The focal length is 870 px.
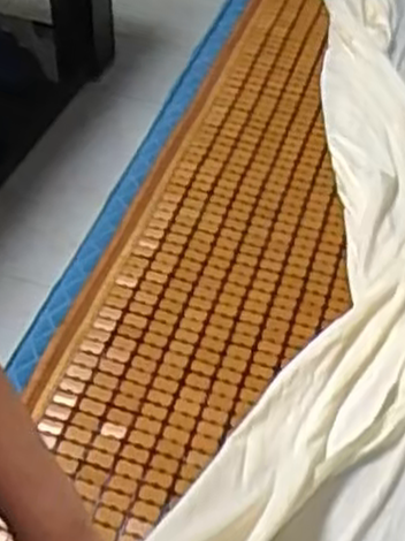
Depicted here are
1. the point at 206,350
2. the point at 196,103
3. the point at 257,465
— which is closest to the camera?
the point at 257,465

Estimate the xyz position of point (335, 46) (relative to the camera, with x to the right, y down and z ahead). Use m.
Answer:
(0.233, -0.390, 1.488)

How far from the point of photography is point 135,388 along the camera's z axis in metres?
1.02

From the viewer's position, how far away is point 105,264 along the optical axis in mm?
1148

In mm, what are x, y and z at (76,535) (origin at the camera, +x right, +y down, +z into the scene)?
(-66, 138, 480)

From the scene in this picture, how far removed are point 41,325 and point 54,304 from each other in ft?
0.12

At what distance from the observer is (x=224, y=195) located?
4.151 feet

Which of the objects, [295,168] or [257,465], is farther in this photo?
[295,168]

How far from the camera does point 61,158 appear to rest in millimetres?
1918

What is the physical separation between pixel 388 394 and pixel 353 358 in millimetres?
59

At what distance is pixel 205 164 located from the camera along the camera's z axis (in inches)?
50.73

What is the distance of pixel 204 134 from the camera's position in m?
1.32

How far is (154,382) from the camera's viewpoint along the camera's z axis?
1.03 meters

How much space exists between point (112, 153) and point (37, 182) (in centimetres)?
17.6

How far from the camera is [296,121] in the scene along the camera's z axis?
1.36 m

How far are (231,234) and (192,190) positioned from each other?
0.318 feet

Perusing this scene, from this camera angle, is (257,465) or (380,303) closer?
(257,465)

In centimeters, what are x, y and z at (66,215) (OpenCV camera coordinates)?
(-27.9, -11.2, 178.2)

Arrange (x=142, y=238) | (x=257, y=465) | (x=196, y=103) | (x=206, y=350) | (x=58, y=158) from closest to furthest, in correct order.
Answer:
(x=257, y=465), (x=206, y=350), (x=142, y=238), (x=196, y=103), (x=58, y=158)

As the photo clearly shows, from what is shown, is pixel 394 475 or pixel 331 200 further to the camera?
pixel 331 200

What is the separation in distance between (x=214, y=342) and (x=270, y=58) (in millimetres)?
616

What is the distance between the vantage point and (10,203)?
183.4 cm

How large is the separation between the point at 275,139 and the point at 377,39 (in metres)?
0.30
